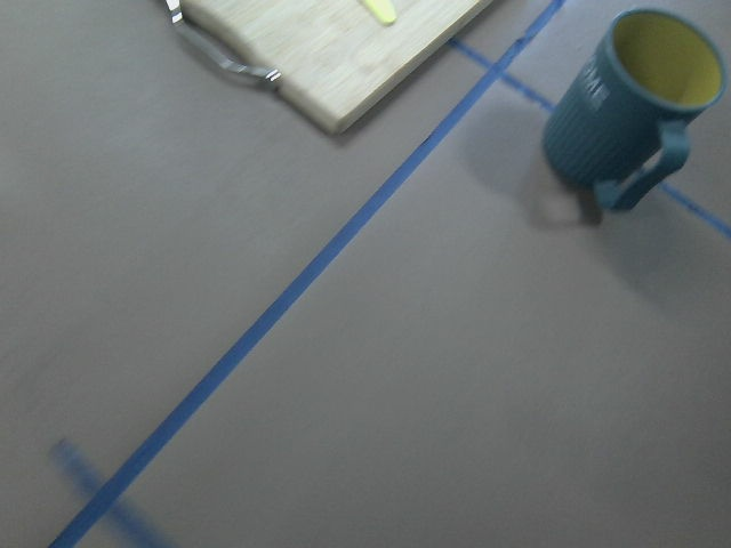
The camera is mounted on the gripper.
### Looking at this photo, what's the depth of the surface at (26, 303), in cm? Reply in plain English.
Around 30.7 centimetres.

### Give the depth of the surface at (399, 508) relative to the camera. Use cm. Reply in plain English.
Looks like 29.1 centimetres.

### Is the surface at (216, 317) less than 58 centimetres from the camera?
yes

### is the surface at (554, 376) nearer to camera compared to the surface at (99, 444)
no

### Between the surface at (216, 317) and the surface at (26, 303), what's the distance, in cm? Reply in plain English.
They're about 10.8 centimetres apart.

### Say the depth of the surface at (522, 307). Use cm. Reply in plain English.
Looks like 35.3 centimetres.

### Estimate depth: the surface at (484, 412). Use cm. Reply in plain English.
Approximately 32.0 centimetres.

